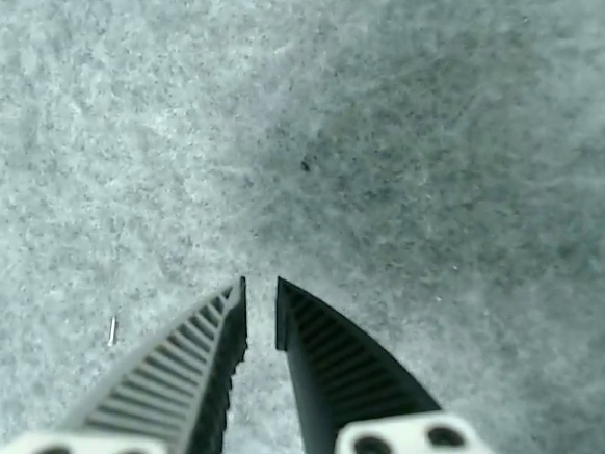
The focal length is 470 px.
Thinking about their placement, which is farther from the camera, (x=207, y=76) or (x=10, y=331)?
(x=10, y=331)

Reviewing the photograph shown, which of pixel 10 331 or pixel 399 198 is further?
pixel 10 331

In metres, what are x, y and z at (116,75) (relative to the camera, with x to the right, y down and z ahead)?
(-0.050, -0.041, 0.125)

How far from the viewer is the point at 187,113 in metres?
0.124

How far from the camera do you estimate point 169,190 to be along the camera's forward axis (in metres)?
0.128

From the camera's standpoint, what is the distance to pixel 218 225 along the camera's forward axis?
0.419 feet

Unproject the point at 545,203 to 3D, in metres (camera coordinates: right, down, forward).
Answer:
(0.057, -0.006, 0.114)

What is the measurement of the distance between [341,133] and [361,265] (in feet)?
0.112

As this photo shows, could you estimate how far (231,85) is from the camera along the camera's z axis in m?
0.121

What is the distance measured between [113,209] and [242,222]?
0.038 meters

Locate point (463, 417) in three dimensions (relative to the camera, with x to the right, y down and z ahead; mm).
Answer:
(41, 49, 125)

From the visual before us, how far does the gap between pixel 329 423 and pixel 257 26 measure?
0.092m

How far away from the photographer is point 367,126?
0.386ft

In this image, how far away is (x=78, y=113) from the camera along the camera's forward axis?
129 mm

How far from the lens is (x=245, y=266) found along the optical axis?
5.04 inches

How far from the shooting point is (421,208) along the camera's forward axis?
119mm

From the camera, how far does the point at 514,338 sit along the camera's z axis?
0.394 ft

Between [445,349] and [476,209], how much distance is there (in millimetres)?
37

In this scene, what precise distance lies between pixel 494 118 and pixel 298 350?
70mm

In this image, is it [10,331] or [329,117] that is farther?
[10,331]

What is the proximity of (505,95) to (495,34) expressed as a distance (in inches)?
0.55
